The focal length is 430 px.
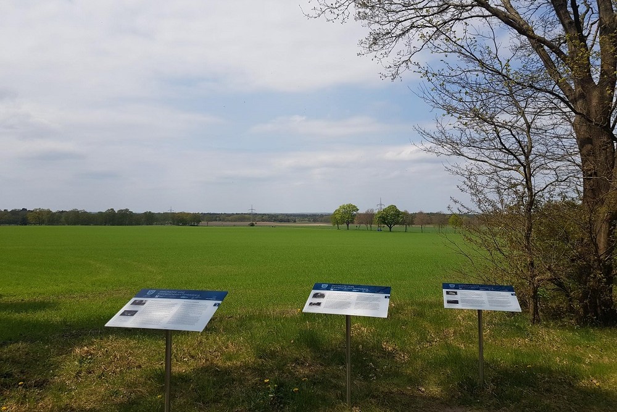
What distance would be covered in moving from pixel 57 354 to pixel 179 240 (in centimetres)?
5828

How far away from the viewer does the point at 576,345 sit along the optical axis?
7.82m

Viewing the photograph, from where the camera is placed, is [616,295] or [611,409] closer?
[611,409]

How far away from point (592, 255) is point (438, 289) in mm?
10053

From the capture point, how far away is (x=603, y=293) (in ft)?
28.6

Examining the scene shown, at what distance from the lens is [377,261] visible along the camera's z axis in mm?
34219

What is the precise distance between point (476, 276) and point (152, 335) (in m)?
7.47

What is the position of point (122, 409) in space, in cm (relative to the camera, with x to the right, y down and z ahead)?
(-231, 252, 537)

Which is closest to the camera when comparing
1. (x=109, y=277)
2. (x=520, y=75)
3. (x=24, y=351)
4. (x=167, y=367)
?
(x=167, y=367)

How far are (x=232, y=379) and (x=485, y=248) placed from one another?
6.37m

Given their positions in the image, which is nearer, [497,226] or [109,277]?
[497,226]

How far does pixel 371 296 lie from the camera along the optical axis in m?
5.47

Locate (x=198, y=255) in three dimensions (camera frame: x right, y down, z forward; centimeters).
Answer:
(-1001, 448, 3934)

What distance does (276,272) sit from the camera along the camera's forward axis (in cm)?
2648

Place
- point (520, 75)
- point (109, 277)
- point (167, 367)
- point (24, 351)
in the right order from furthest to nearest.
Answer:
point (109, 277)
point (520, 75)
point (24, 351)
point (167, 367)

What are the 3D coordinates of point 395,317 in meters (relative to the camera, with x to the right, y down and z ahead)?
(1.96, 2.49, 9.72)

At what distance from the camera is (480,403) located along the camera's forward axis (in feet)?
18.6

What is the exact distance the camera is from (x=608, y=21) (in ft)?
29.2

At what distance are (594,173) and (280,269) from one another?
21.1 m

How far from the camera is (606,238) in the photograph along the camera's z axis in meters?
8.61

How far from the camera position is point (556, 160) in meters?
9.16

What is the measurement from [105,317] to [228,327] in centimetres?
386

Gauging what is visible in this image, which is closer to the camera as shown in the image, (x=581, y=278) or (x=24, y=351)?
(x=24, y=351)
